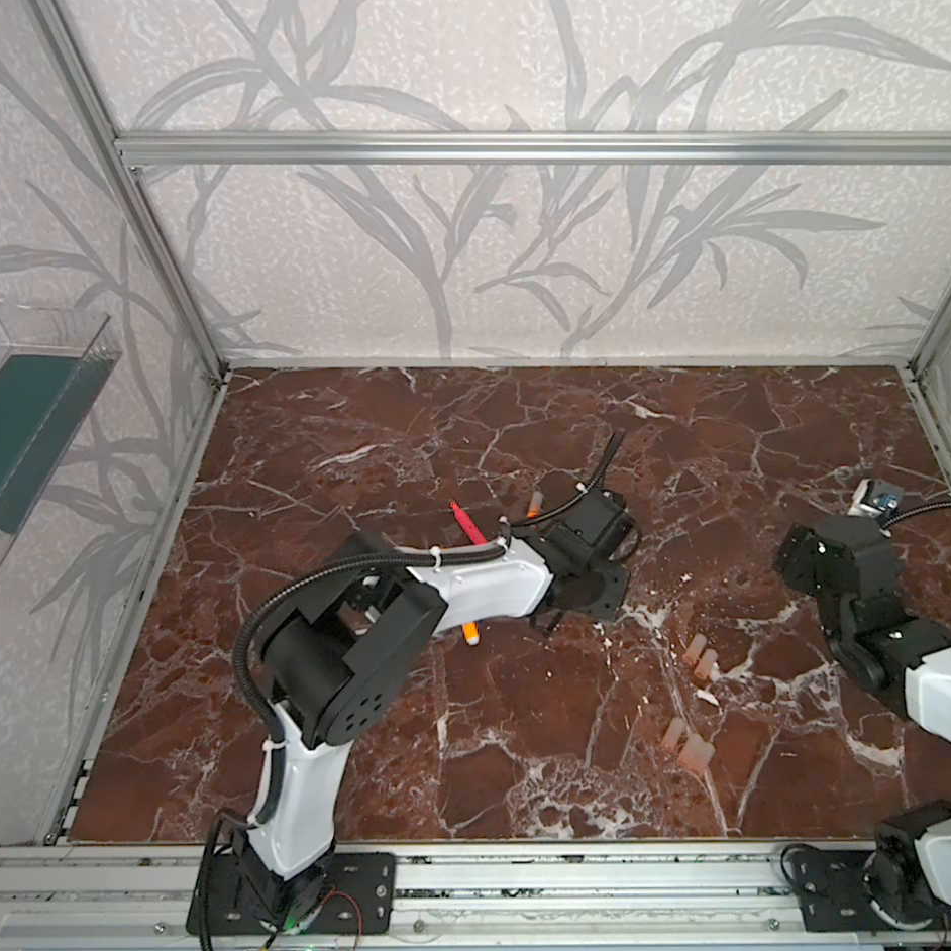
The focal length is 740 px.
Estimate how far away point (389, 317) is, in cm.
121.3
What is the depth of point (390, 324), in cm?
121.8
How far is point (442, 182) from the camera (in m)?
1.03
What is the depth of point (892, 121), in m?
0.97
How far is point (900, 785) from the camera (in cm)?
82.4
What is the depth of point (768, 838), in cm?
79.2
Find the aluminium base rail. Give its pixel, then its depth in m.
(370, 922), 0.732 m
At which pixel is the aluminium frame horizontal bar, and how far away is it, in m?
(131, 148), 0.954 m
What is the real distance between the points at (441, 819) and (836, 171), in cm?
96.0
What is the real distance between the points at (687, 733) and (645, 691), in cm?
6.6
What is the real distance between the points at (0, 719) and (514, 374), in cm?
79.8
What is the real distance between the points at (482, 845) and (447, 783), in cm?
7.2
